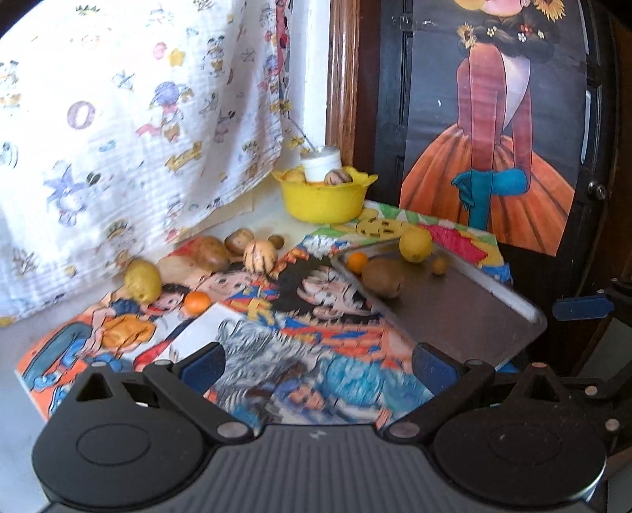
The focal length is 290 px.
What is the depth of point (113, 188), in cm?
27.3
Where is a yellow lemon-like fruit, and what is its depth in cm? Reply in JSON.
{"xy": [415, 243], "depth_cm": 44.4}
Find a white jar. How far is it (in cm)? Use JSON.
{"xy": [316, 163], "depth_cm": 54.6}
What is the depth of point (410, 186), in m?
0.886
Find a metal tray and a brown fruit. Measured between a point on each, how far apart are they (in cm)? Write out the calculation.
Metal tray: pixel (464, 312), depth: about 35.5 cm
Brown fruit: pixel (382, 276), depth: about 36.1 cm
Difference in the image plane: about 12.4 cm
Depth difference = 36.1 - 35.5 = 0.6 cm
Straight-line distance = sqrt(difference in the image plane^2 + depth difference^2) = sqrt(12.4^2 + 0.6^2) = 12.4 cm
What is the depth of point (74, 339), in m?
0.253
